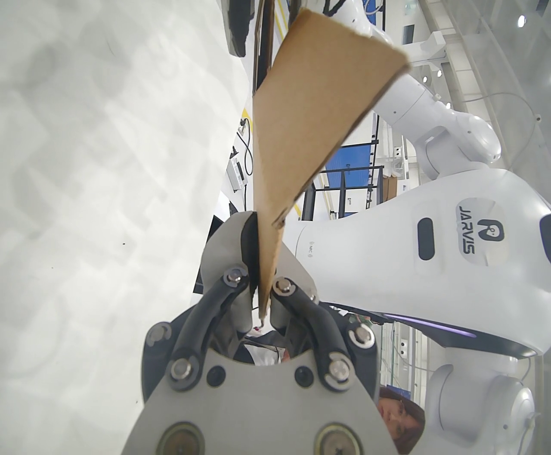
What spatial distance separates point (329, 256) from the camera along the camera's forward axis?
45.7 centimetres

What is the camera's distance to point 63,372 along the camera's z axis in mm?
201

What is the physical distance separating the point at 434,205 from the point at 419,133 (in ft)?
0.69

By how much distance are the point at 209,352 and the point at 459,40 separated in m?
6.38

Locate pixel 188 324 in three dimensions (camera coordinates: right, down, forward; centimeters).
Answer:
(-2.6, 3.3, 7.1)

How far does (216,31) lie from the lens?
1.450ft

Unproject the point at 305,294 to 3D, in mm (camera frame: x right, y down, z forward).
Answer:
(18, 27, 88)

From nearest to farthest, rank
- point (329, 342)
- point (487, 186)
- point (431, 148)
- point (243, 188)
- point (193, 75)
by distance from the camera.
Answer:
1. point (329, 342)
2. point (487, 186)
3. point (193, 75)
4. point (431, 148)
5. point (243, 188)

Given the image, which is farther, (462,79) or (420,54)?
(420,54)

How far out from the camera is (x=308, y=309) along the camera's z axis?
80 millimetres

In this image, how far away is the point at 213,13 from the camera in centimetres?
42.6

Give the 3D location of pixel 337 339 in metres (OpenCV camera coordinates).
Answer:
(0.025, 0.036, 0.068)

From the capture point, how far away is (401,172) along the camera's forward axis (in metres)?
4.00

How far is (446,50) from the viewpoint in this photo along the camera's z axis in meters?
3.67

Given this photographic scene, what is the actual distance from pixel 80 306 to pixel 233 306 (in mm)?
247

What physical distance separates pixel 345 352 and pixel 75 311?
0.945ft

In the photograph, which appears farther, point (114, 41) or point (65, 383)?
point (114, 41)

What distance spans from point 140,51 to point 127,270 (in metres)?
0.32

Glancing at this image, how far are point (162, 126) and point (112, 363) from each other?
35.3cm

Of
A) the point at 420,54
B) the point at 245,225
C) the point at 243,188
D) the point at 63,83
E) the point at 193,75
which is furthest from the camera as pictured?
the point at 420,54

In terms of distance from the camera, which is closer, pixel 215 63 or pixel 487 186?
pixel 487 186

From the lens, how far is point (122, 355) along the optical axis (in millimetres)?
269

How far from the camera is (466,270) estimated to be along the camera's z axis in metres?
0.26
